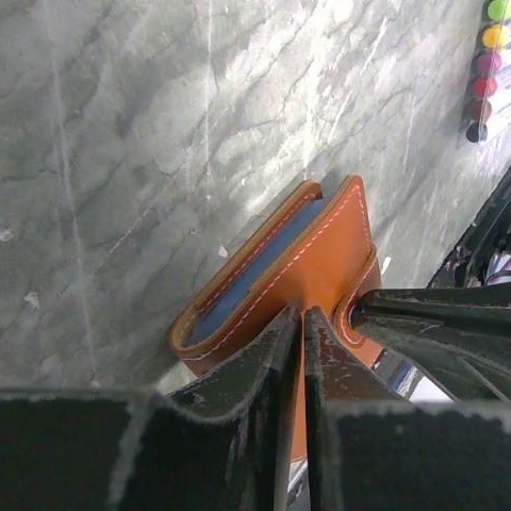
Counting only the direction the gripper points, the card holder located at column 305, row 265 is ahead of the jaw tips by 0.4 in.
